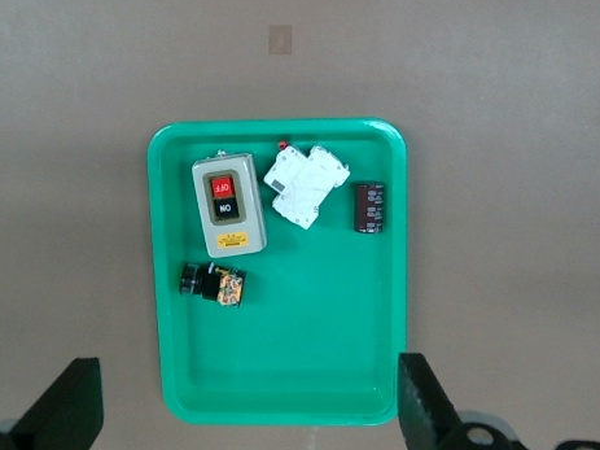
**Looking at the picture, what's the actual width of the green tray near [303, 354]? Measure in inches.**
The green tray near [303, 354] is approximately 10.2 inches in width.

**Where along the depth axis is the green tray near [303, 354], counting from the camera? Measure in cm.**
The z-distance from the camera to the green tray near [303, 354] is 55.9 centimeters.

